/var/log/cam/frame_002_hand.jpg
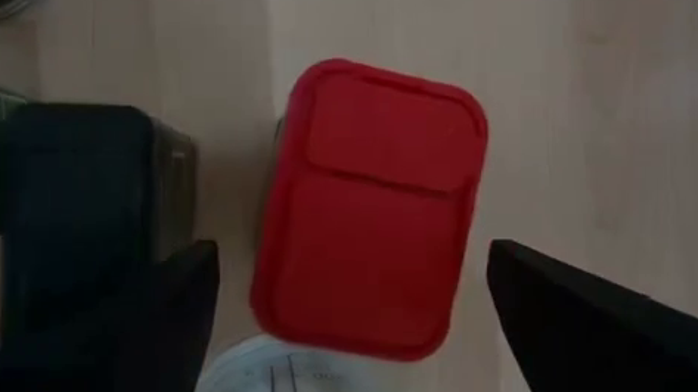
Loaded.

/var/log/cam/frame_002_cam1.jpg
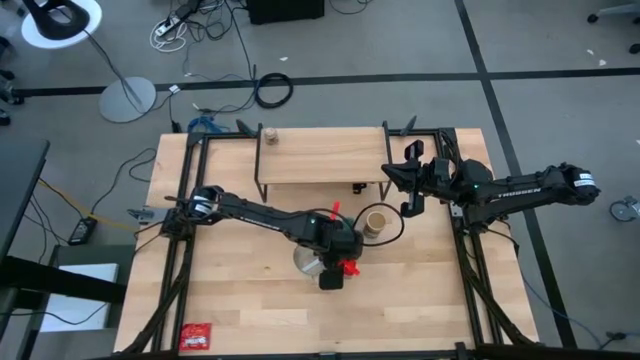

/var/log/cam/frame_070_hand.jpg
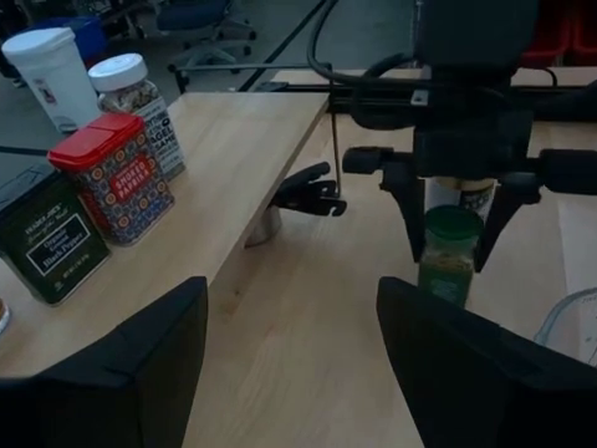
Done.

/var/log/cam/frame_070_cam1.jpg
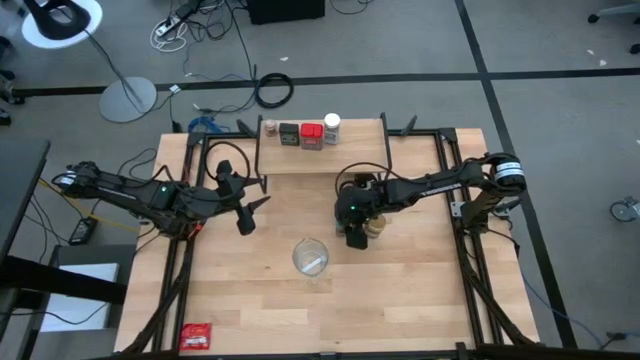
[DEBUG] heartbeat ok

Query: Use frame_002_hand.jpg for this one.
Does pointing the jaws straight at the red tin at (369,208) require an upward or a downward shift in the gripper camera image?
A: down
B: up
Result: B
